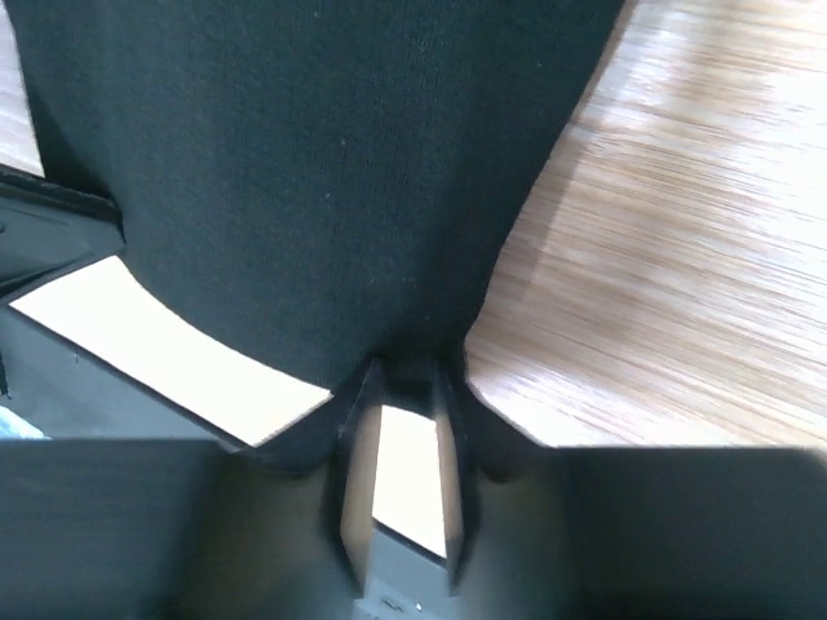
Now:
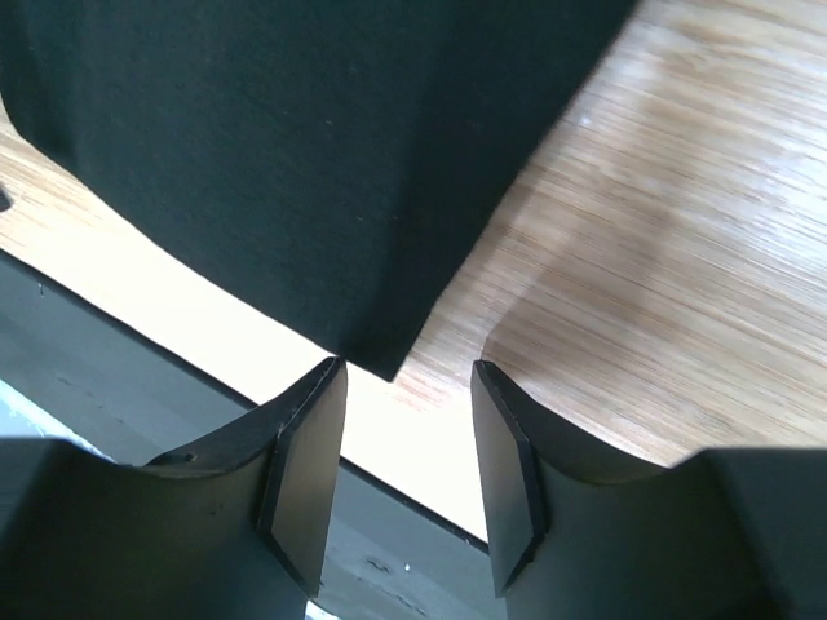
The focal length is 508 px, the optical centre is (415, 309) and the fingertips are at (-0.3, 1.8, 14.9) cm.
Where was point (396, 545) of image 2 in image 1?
[406, 587]
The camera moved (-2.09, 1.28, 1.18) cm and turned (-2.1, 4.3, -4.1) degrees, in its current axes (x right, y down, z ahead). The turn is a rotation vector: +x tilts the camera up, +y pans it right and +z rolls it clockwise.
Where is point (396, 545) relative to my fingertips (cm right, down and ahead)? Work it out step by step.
Match in image 1: (406, 587)
Lens distortion: small
Without the rotation = (406, 587) rotated by (2.1, -4.3, 4.1) degrees = (349, 562)
Disparity in x = 349 − 396 = -47 px
Pixels from centre = 349 − 415 = -66 px
Depth = (focal length × move right − pixels from centre × move ahead) / disparity = (508 × (-2.09) − (-66) × 1.18) / (-47) = (-1061.72 − (-77.88)) / (-47) = -983.84 / (-47) = 20.9 cm
Right of the camera = (x − centre x) × depth / focal length = (396 − 415) × 20.9 / 508 = -0.8 cm
Down from the camera = (y − centre y) × depth / focal length = (545 − 309) × 20.9 / 508 = 9.7 cm
From the fingertips = (right, down, depth) − fingertips = (-0.8, 9.7, 20.9) − (-0.3, 1.8, 14.9) = (-0.5, 7.9, 6.0) cm
Between the fingers? no
